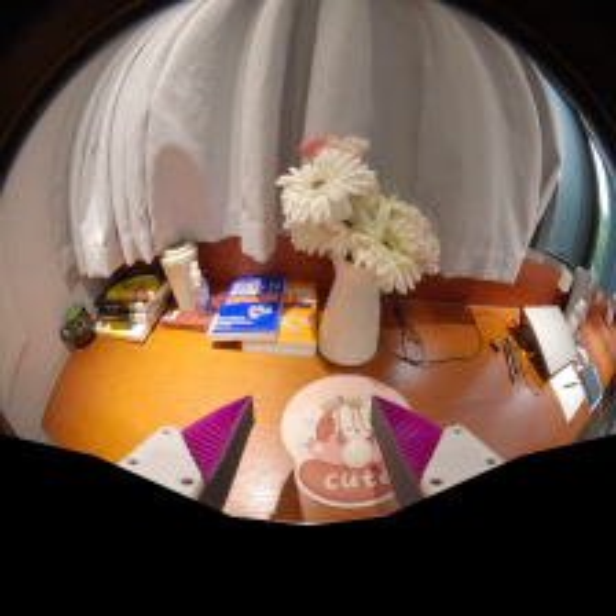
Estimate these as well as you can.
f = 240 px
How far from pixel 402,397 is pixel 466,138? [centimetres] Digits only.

50.8

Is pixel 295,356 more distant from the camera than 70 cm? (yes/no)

no

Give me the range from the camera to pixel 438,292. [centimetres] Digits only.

63.0

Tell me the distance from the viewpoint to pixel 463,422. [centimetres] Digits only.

34.4

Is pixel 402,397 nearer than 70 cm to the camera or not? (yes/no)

yes

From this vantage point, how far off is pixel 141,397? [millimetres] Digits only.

361

